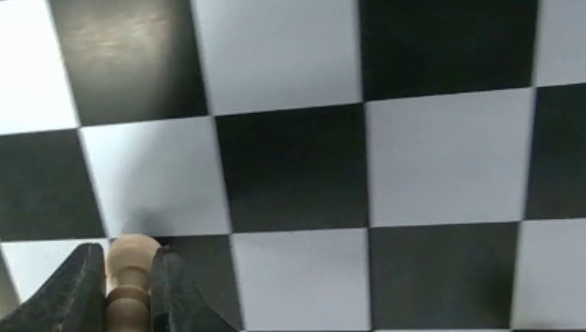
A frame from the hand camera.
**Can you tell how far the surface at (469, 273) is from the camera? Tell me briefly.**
It's roughly 16.4 cm from the lens.

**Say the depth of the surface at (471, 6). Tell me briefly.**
I'd estimate 13.4 cm.

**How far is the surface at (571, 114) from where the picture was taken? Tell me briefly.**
The depth is 14.4 cm.

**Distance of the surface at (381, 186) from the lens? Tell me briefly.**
Around 15.3 cm.

